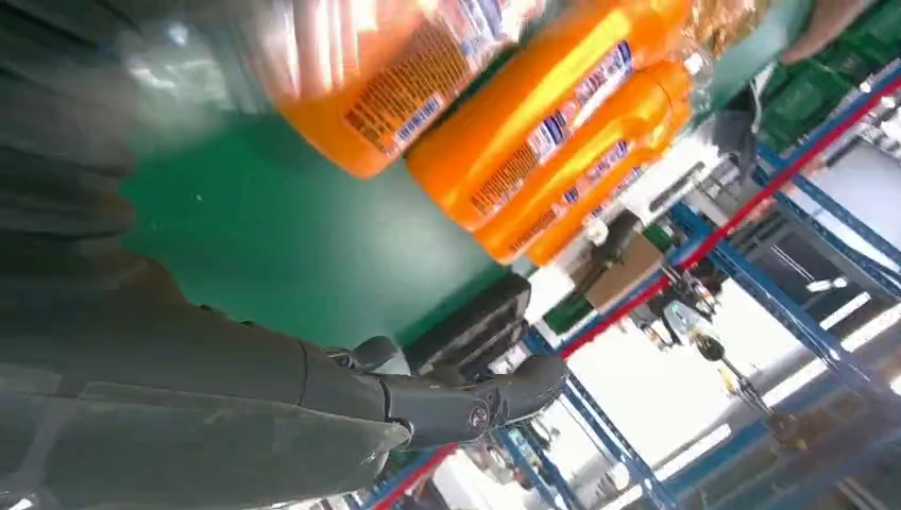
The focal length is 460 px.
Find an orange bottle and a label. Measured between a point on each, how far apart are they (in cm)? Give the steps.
Orange bottle: pixel (617, 130), depth ~ 42.8 cm
Label: pixel (452, 47), depth ~ 20.7 cm
Difference across the image ~ 15.8 cm
Depth difference = 42.8 - 20.7 = 22.1 cm
Distance = sqrt(difference across the image**2 + depth difference**2) = sqrt(15.8**2 + 22.1**2) = 27.2 cm
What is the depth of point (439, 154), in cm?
32.4
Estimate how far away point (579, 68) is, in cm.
30.6
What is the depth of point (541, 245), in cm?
56.2
